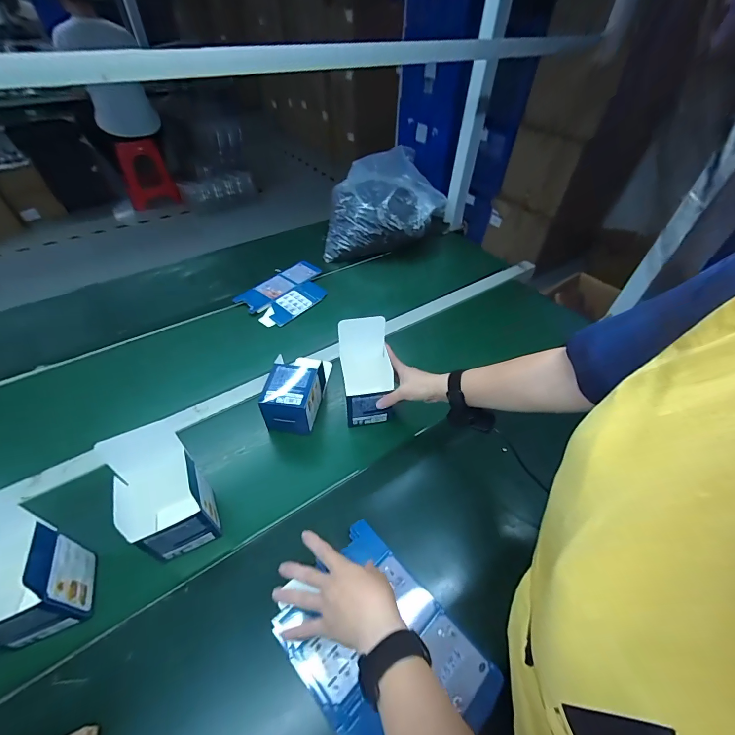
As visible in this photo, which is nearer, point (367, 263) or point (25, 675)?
point (25, 675)

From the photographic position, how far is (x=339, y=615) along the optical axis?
348 millimetres

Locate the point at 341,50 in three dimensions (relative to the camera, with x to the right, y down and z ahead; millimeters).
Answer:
(-32, -383, 420)

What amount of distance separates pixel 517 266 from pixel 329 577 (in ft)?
3.15

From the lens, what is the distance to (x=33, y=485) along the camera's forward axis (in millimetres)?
532

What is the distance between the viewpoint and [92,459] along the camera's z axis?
0.56 m

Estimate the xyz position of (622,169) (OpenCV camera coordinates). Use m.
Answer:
(1.358, -1.051, 1.847)

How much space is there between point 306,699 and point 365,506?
0.23 metres

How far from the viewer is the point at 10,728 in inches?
14.06

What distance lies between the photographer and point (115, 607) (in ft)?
1.43

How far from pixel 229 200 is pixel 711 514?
115.94 inches

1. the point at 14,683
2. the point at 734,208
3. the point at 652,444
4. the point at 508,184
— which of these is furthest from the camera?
the point at 508,184

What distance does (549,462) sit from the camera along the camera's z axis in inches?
26.55

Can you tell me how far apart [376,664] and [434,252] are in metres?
1.05

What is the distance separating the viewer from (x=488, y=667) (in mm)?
399

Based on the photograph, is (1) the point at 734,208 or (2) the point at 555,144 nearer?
(1) the point at 734,208

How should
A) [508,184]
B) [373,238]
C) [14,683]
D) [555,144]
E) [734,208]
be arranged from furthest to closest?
[508,184], [555,144], [373,238], [734,208], [14,683]

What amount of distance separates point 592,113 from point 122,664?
240.8 cm

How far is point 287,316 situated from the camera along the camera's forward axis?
835mm

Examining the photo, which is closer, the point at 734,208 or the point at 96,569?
the point at 96,569

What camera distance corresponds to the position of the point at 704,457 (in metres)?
0.17

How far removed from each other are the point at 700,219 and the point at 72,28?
2.91 m

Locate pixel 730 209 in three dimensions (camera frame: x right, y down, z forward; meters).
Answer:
(0.659, -0.286, 0.631)
